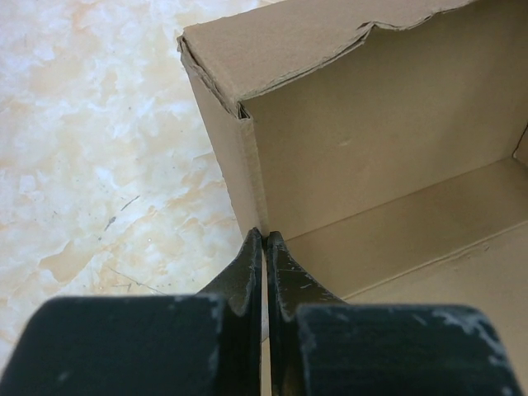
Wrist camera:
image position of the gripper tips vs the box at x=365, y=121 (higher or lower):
Lower
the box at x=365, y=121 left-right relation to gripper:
Right
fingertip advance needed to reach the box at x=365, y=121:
3 in
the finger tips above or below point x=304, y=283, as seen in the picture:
Above
